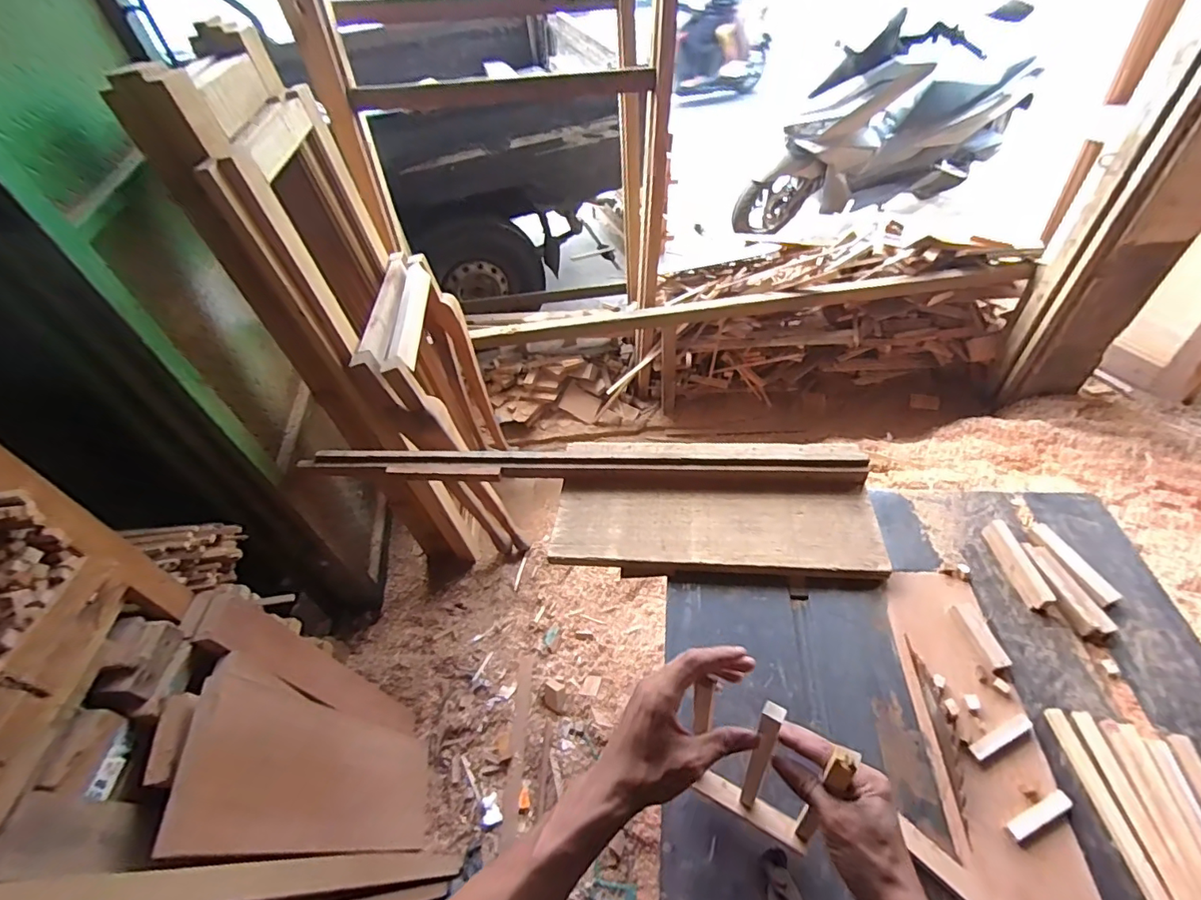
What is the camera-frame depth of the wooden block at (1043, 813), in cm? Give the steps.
Edges: (1010, 836), (1068, 797)
True size across the view ≈ 7.9 cm
Size in the image = √((1068 − 1010)² + (836 − 797)²) = 70 px
Focal length ≈ 530 px
Distance from the camera = focal length × true size ÷ size in the image = 530 × 7.9 ÷ 70 = 59.8 cm
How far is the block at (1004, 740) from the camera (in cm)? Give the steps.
Edges: (974, 757), (1030, 719)
True size across the view ≈ 8.3 cm
Size in the image = √((1030 − 974)² + (757 − 719)²) = 68 px
Distance from the camera = focal length × true size ÷ size in the image = 530 × 8.3 ÷ 68 = 64.7 cm
